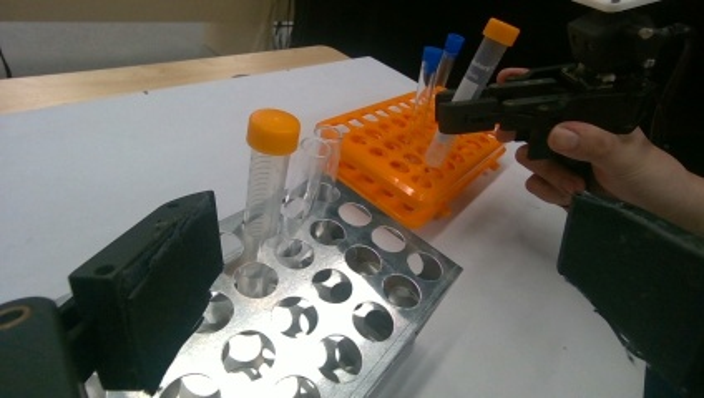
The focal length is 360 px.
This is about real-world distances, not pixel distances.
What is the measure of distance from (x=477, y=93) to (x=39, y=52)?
6.966ft

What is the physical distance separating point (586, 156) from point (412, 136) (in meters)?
0.15

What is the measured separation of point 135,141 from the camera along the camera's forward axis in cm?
31.2

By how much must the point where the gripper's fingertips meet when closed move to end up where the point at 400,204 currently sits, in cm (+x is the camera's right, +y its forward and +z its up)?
(3.2, 19.0, 0.3)

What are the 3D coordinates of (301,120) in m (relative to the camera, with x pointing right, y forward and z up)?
(-0.058, 0.415, 0.091)

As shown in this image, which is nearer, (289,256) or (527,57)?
(289,256)

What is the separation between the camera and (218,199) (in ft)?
0.94

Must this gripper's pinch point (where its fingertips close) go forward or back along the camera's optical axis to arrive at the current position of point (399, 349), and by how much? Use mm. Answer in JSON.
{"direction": "forward", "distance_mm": 34}

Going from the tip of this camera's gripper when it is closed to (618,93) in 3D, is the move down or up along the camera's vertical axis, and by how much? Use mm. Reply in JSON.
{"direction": "up", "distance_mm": 76}

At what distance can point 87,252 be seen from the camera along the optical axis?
8.74 inches

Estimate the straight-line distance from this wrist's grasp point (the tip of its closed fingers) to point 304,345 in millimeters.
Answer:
60

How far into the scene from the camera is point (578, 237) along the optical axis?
8.2 centimetres

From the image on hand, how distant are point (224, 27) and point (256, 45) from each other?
27.8cm

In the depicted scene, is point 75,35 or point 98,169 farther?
point 75,35

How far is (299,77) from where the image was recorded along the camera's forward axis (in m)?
0.50

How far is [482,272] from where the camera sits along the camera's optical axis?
30.1 centimetres

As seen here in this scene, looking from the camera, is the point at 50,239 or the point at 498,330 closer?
the point at 50,239

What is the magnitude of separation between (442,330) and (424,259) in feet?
0.27

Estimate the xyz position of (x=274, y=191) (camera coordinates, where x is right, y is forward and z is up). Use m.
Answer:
(-0.034, 0.161, 0.003)

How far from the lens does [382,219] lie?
20.4 cm

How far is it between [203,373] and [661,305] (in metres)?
0.13

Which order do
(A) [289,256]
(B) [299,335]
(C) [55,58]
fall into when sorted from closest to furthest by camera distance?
(B) [299,335] → (A) [289,256] → (C) [55,58]

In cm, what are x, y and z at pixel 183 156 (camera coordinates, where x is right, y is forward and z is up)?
(-14.7, 31.4, 3.7)

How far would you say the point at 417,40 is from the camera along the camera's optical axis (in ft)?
4.04

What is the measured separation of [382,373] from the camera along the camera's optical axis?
141 millimetres

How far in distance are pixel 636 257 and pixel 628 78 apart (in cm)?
22.8

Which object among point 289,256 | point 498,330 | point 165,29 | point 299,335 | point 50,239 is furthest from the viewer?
point 165,29
